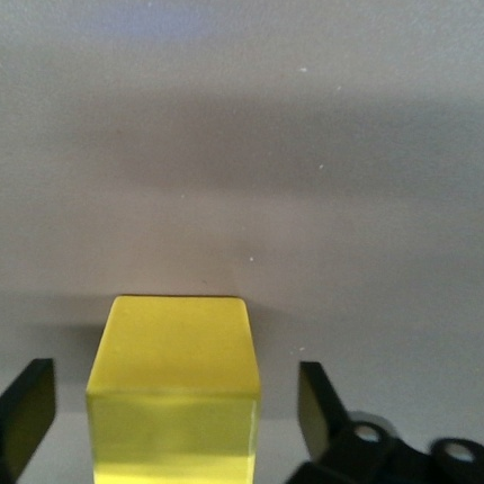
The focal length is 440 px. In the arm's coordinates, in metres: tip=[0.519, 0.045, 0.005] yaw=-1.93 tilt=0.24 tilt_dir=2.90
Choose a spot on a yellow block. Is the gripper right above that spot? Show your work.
Yellow block: at (175, 388)
Spot straight below the gripper: (181, 374)
Offset right in the image ≈ -0.001 m
Offset up in the image ≈ 0.024 m (measured in the arm's xy plane; from this camera angle, the point appears below the landing spot)
Image right, in the arm's axes = (cos(yaw), sin(yaw)) = (cos(-1.93), sin(-1.93)) = (-0.352, -0.936)
Image up, in the arm's axes = (-sin(yaw), cos(yaw)) = (0.936, -0.352)
Move = offset right × image right + offset up × image up = -0.001 × (-0.352, -0.936) + 0.024 × (0.936, -0.352) = (0.023, -0.008) m
Goal = tip + move = (0.519, 0.045) + (0.023, -0.008) = (0.542, 0.037) m
Length of the move = √(0.023² + (-0.008)²) = 0.024 m
Lined up (within 0.02 m)? 0.024 ≥ 0.02, so no
